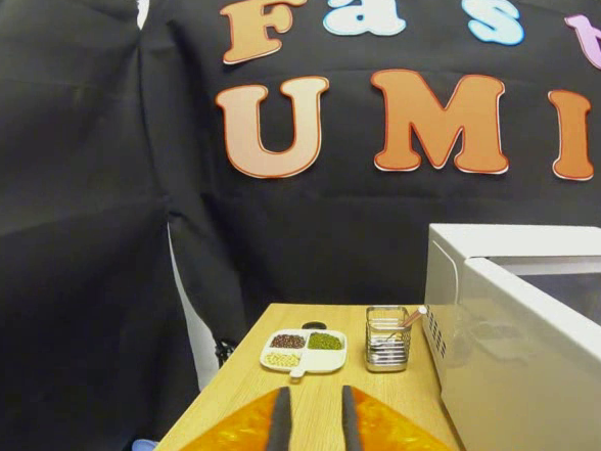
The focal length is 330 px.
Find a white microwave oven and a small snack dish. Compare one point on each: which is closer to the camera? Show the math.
White microwave oven: at (567, 408), depth ≈ 14.9 cm
Small snack dish: at (304, 350), depth ≈ 59.4 cm
Compare the depths: 14.9 < 59.4
Answer: white microwave oven
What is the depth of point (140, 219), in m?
0.845
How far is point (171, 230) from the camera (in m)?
0.979
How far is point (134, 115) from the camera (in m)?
0.822
